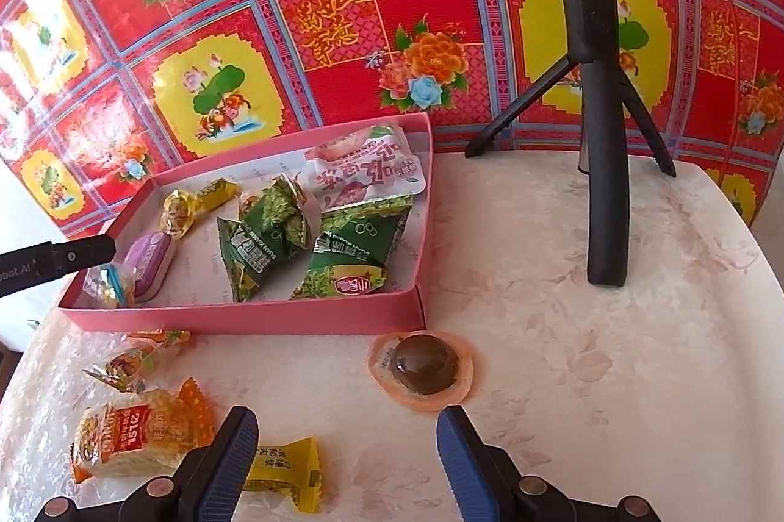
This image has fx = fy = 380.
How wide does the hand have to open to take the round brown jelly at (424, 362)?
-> 2.8 centimetres
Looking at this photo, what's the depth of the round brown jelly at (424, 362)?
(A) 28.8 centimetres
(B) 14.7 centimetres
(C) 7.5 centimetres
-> B
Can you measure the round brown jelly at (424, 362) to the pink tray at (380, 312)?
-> 2.9 centimetres
